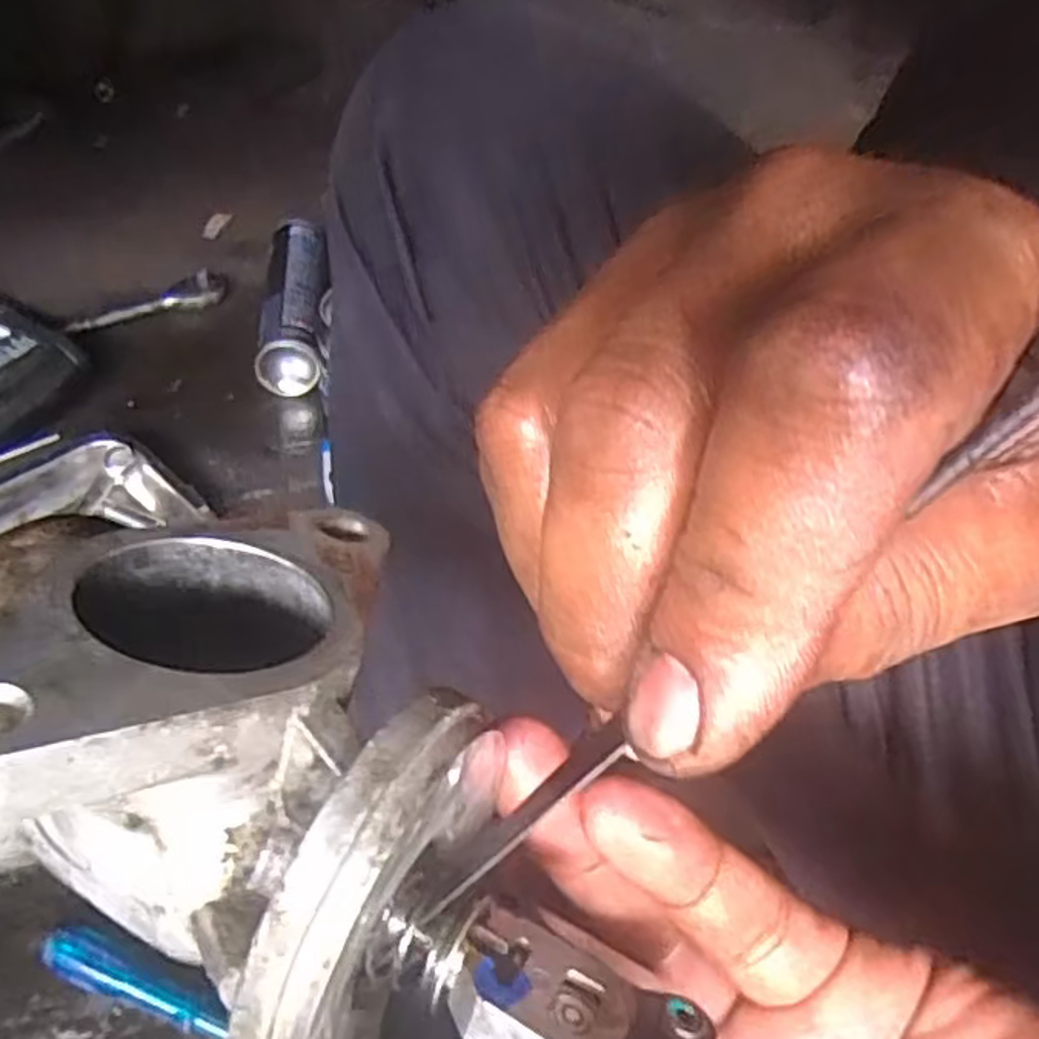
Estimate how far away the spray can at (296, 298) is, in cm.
96.8
